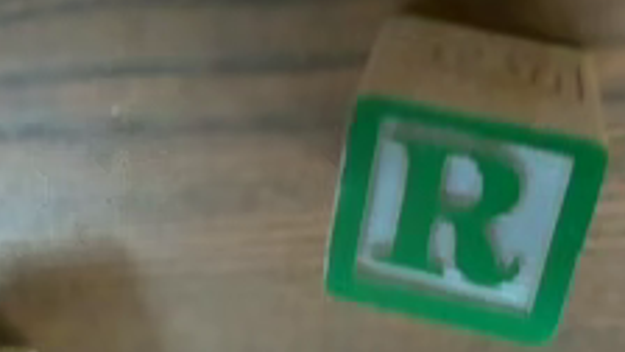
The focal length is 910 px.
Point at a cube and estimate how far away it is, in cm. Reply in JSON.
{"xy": [472, 177], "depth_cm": 10.6}
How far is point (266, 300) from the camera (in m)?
0.157
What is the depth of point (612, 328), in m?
0.147
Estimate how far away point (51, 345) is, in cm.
16.9
